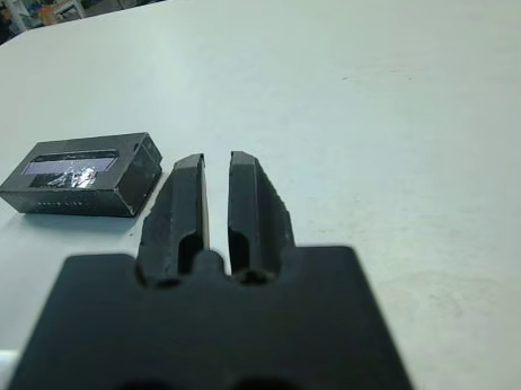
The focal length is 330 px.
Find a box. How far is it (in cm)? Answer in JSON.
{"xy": [105, 176], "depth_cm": 22.1}
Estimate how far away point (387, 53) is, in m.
0.299
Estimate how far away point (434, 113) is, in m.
0.223
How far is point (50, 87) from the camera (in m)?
0.485
